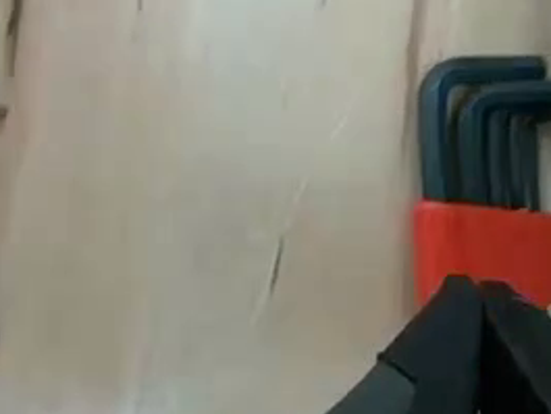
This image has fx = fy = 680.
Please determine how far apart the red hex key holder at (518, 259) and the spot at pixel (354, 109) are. 4.5 centimeters
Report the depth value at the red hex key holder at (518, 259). 13.0 centimeters
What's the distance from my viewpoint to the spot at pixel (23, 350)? 11.9 centimeters
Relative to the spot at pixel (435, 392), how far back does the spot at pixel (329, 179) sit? 6.1 centimeters
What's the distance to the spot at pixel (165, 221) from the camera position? 12.1 centimeters
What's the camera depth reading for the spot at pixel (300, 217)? 12.6 centimeters
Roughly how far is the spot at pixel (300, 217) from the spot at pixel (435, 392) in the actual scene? 6.3 centimeters
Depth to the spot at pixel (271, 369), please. 12.8 centimeters
